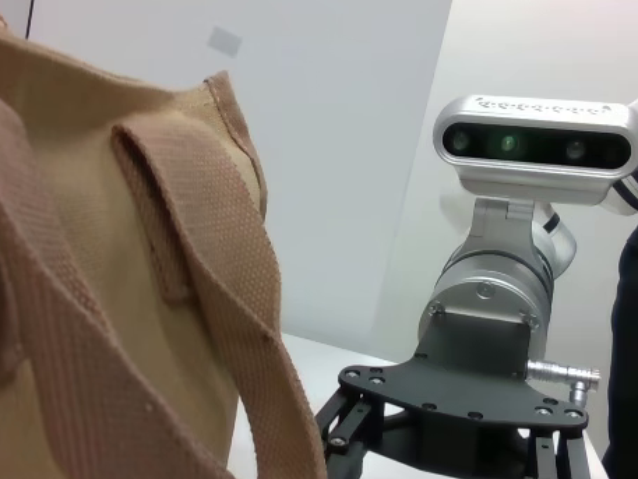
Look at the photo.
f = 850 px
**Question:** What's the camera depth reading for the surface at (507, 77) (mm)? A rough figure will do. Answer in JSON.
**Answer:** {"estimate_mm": 1539}

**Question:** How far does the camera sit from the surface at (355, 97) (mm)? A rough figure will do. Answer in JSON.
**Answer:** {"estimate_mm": 822}

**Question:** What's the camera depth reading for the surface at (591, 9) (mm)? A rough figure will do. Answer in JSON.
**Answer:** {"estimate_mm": 1516}

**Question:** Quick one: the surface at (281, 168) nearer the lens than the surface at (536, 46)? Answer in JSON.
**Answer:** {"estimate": true}

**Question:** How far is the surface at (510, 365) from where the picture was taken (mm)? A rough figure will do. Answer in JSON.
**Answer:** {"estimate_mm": 347}

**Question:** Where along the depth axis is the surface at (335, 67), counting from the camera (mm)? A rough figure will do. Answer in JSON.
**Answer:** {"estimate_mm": 819}

